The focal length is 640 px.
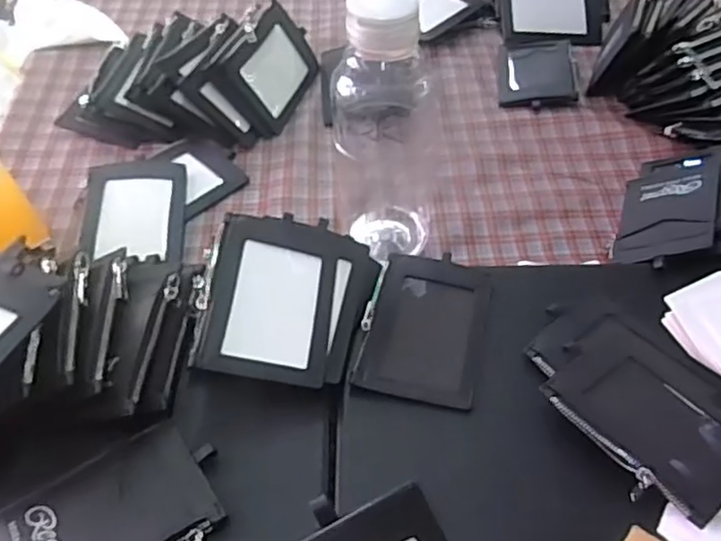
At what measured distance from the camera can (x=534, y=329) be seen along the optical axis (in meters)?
0.397

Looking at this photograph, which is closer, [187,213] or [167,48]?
[187,213]

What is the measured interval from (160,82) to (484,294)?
32.4cm

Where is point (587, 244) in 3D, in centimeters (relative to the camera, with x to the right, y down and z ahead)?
(18.0, -1.8, 48.5)

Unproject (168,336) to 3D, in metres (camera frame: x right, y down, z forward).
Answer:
(-0.112, 0.042, 0.393)

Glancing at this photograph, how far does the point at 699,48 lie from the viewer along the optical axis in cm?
54.8

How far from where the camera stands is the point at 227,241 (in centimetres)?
40.4

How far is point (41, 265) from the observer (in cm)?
39.8

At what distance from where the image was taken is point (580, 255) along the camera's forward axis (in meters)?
0.479

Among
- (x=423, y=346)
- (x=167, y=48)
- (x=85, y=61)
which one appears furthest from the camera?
(x=85, y=61)

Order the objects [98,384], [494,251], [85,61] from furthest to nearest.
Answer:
[85,61] > [494,251] > [98,384]

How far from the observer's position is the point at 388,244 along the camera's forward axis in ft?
1.591

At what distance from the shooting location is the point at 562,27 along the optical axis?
0.673 m

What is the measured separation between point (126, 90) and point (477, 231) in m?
0.317

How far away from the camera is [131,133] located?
583mm

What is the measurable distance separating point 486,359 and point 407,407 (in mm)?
59

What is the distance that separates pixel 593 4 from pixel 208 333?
55.1 centimetres

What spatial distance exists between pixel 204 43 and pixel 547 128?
0.309 metres

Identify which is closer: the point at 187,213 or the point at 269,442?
the point at 269,442

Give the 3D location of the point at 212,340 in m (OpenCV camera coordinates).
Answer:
(-0.080, 0.041, 0.364)

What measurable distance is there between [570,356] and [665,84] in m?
0.314

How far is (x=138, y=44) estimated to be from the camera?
2.019 ft

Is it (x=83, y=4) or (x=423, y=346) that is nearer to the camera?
(x=423, y=346)
